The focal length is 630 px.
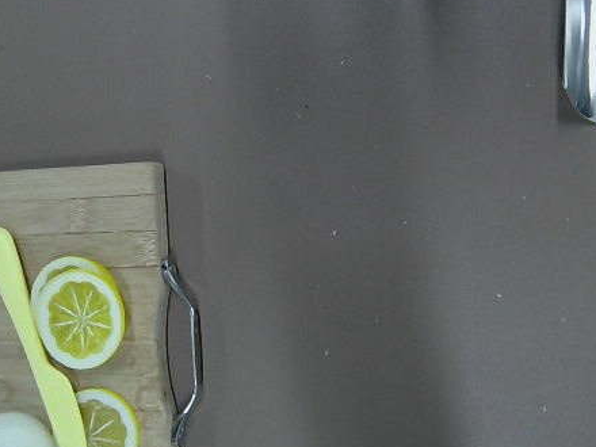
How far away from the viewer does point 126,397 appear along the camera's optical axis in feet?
1.312

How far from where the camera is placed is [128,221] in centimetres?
39.5

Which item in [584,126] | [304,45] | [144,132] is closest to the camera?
[584,126]

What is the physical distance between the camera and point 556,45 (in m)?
0.348

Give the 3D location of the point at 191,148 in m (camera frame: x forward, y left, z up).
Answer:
(0.401, 0.068, 0.048)

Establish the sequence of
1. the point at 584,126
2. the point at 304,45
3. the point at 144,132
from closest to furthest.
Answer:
the point at 584,126 < the point at 304,45 < the point at 144,132

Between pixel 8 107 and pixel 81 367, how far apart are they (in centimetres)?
18.3

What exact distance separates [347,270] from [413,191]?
0.204 ft

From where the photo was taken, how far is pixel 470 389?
36.7cm

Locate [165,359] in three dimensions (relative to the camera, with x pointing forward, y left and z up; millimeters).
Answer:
(405, 84, -87)

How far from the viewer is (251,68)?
390mm

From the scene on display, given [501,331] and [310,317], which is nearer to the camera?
[501,331]

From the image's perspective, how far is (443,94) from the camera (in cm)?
36.4

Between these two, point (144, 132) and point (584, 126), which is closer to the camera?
point (584, 126)

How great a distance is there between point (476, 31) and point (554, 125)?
0.231ft

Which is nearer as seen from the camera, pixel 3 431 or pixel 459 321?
pixel 459 321

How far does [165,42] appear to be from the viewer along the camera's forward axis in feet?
1.320

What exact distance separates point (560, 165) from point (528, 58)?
0.064 m

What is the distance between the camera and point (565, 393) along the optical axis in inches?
13.99

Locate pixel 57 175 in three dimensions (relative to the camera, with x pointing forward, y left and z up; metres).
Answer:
(0.406, 0.153, 0.031)

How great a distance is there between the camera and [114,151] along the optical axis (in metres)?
0.414

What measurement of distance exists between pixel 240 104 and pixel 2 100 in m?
0.170

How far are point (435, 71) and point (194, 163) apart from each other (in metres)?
0.160
